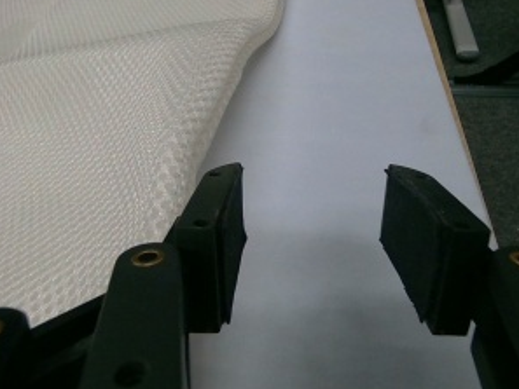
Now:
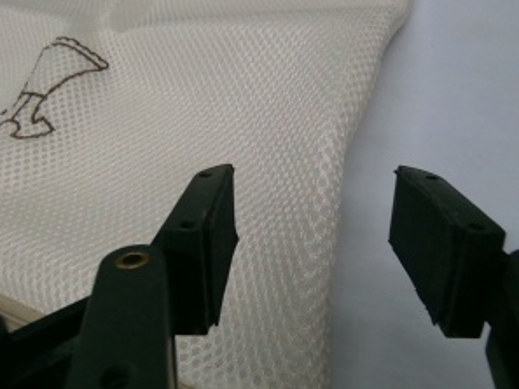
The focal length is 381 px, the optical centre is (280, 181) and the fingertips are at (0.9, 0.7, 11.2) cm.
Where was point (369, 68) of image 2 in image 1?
[220, 75]
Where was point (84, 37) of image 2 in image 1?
out of view
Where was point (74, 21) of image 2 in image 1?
out of view
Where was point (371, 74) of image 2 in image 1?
[223, 80]
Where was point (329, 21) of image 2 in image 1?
[182, 36]
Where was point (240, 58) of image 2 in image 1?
[97, 84]
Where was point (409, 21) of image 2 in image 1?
[279, 32]
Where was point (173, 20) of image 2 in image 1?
[30, 55]
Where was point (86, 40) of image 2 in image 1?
out of view
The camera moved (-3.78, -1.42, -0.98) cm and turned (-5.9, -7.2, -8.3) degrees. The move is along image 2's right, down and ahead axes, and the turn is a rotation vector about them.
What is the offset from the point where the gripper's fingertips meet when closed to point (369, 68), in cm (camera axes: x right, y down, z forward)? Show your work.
Same point in image 1: (220, 75)
Lens distortion: small
Corrected for the turn = (220, 75) rotated by (5.9, 7.2, 8.3) degrees = (286, 28)
Shift in x = 286 - 369 = -83 px
Pixels from centre = 286 - 280 = 6 px
Depth = (focal length × move right - pixels from centre × move ahead) / shift = (381 × (-3.78) - 6 × (-0.98)) / (-83) = (-1440.18 - (-5.88)) / (-83) = -1434.3 / (-83) = 17.3 cm
Right of the camera = (x - centre x) × depth / focal length = (369 - 280) × 17.3 / 381 = 4.0 cm
Down from the camera = (y - centre y) × depth / focal length = (68 - 181) × 17.3 / 381 = -5.1 cm
From the fingertips = (right, down, depth) - fingertips = (4.0, -5.1, 17.3) - (0.9, 0.7, 11.2) = (3.1, -5.8, 6.1) cm
If I closed now, would that point be between the fingertips? no
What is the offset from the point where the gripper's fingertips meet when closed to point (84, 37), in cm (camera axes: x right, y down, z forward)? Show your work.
Same point in image 1: out of view, so can't triangulate
Depth by eye ≈ 24.9 cm
Right of the camera = (x - centre x) × depth / focal length = (84 - 280) × 24.9 / 381 = -12.8 cm
Down from the camera = (y - centre y) × depth / focal length = (37 - 181) × 24.9 / 381 = -9.4 cm
From the fingertips = (right, down, depth) - fingertips = (-12.8, -9.4, 24.9) - (0.9, 0.7, 11.2) = (-13.7, -10.1, 13.7) cm
If I closed now, would that point be between the fingertips? no
